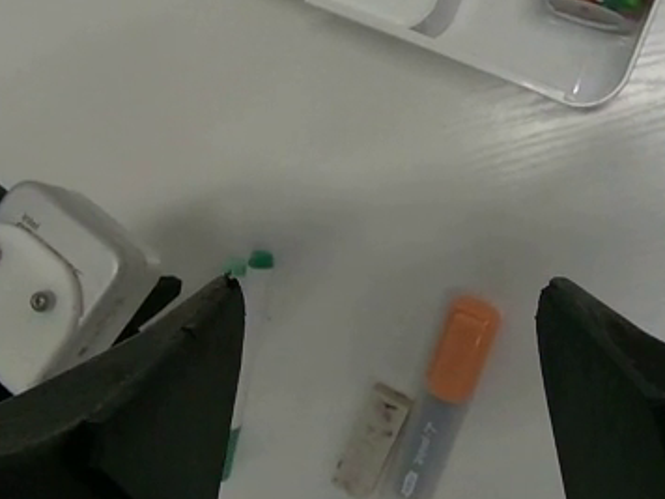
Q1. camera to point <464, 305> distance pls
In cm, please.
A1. The camera is 33.1 cm from point <464, 305>.

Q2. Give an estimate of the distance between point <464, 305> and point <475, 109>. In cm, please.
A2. 8.9 cm

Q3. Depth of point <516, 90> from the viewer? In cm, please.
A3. Somewhere near 31.7 cm.

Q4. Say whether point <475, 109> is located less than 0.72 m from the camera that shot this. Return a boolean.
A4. True

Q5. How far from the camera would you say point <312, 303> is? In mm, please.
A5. I'd estimate 366 mm.

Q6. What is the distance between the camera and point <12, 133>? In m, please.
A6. Estimated at 0.414 m.

